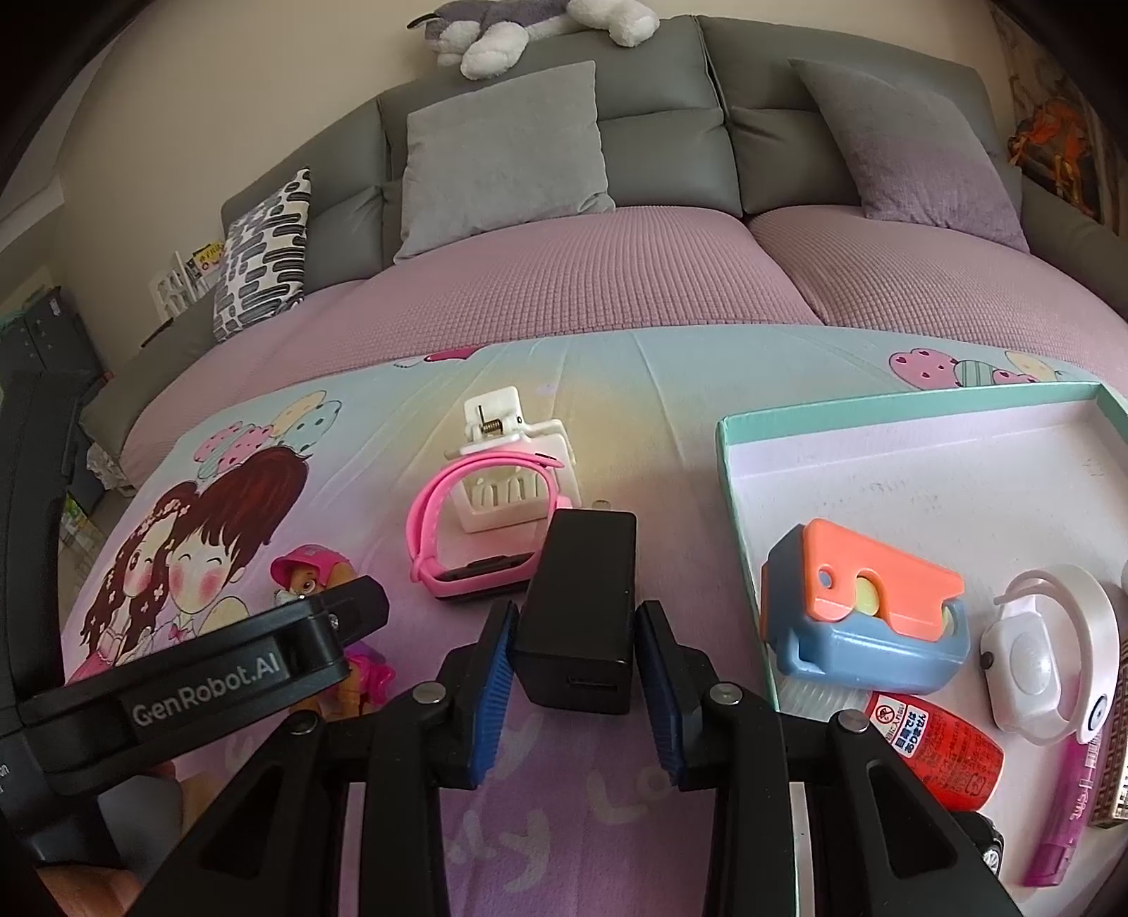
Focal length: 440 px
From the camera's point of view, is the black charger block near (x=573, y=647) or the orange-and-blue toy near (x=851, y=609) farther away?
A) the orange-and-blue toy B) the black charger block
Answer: B) the black charger block
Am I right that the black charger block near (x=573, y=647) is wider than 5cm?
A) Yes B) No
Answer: B) No
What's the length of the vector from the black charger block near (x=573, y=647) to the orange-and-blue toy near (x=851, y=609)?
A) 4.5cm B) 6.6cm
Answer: B) 6.6cm
